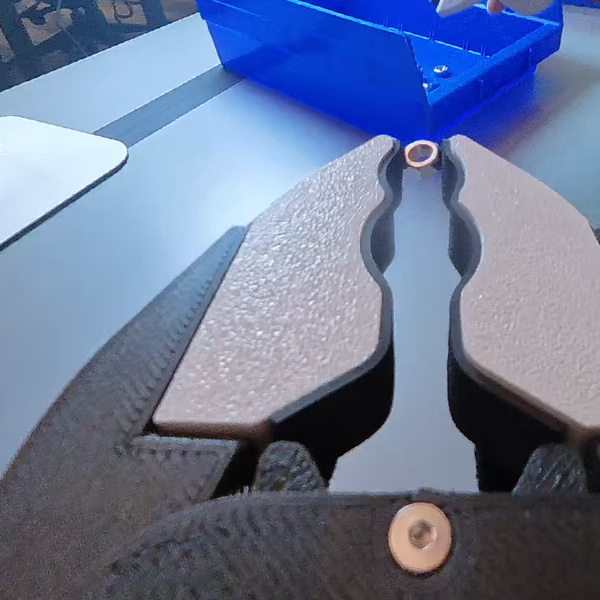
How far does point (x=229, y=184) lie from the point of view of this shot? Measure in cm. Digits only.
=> 40
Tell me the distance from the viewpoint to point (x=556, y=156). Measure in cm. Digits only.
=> 36
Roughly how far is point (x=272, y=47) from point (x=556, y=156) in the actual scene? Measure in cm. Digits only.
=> 26
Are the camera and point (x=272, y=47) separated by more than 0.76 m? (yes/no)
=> No
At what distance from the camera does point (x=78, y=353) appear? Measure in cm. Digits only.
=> 32
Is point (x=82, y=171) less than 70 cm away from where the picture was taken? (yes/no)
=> Yes
